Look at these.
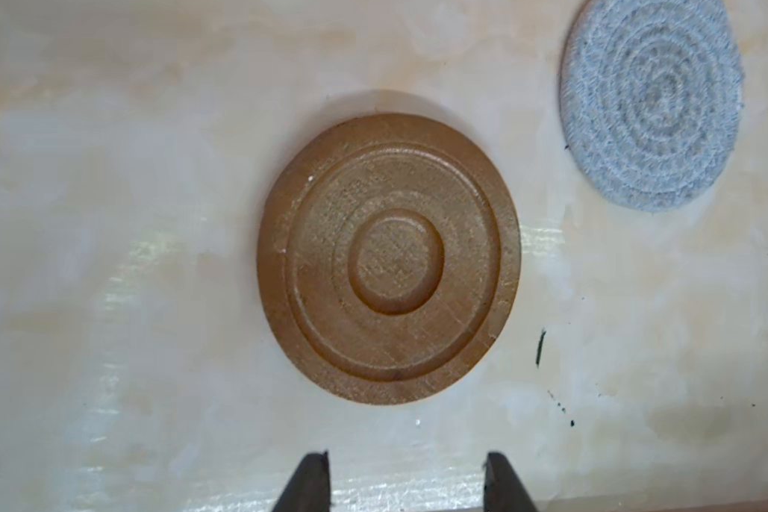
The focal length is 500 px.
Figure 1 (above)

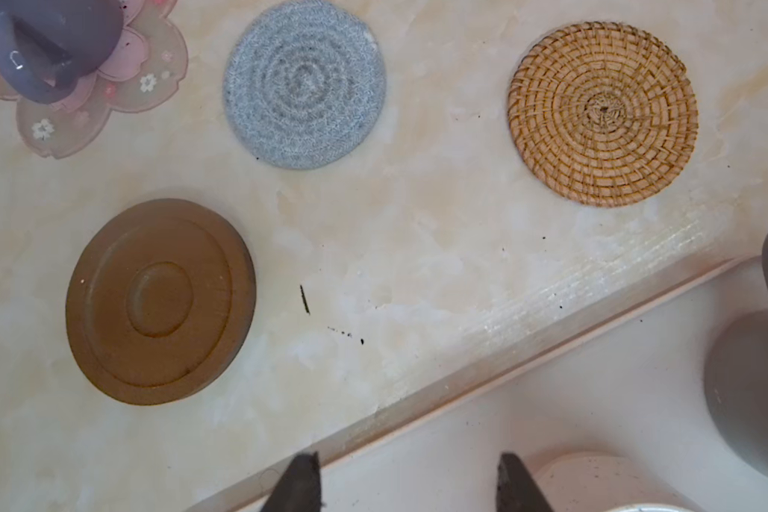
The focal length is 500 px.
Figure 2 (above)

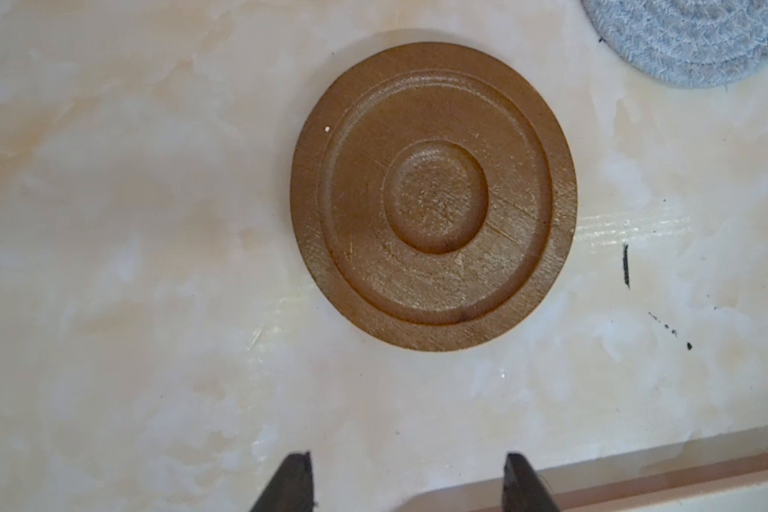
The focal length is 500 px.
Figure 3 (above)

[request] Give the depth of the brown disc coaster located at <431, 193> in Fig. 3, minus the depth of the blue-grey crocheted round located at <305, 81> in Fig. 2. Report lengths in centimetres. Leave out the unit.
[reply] -12.2
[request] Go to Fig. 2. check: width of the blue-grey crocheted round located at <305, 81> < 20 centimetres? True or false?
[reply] true
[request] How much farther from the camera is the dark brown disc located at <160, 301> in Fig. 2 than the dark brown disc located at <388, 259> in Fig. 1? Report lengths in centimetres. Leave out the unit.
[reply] 8.7
